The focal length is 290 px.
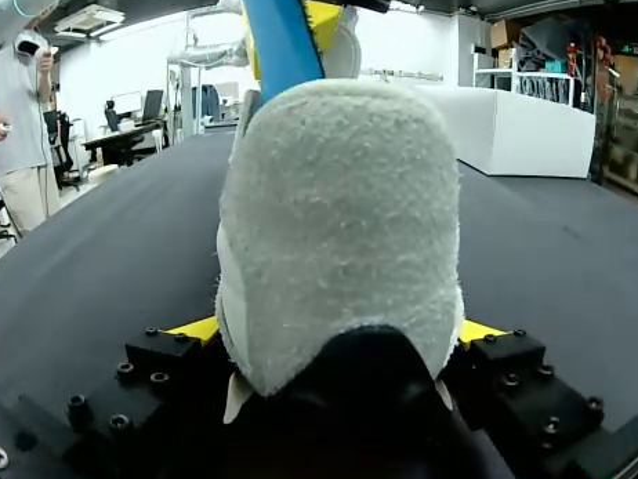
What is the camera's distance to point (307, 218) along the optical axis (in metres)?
0.065

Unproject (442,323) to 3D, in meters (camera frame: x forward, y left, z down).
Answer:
(0.071, -0.033, 0.023)

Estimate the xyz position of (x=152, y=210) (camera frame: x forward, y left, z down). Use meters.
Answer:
(0.297, 0.194, -0.029)

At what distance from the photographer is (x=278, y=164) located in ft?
0.210

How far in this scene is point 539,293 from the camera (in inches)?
6.17

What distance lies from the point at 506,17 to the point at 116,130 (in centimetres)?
662.6

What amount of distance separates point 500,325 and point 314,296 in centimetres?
13.3

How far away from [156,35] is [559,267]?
18.975 ft

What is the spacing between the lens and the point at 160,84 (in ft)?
12.940

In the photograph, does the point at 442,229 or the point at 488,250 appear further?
the point at 488,250

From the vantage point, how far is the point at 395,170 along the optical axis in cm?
6.2

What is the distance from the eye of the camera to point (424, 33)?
3667 mm

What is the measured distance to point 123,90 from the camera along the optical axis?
3879mm

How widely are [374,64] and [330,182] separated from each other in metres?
4.805

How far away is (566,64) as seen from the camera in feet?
5.983

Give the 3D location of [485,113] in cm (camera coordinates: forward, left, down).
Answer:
(37.9, -26.8, -19.8)

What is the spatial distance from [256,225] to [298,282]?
0.017 meters

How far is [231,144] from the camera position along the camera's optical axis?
0.650 metres

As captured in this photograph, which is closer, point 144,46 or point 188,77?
point 188,77

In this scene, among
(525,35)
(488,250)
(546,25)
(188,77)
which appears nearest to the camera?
(488,250)

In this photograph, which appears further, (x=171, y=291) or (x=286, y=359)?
(x=171, y=291)

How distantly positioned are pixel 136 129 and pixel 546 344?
206.6 centimetres

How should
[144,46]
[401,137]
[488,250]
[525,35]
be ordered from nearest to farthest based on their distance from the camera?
1. [401,137]
2. [488,250]
3. [525,35]
4. [144,46]
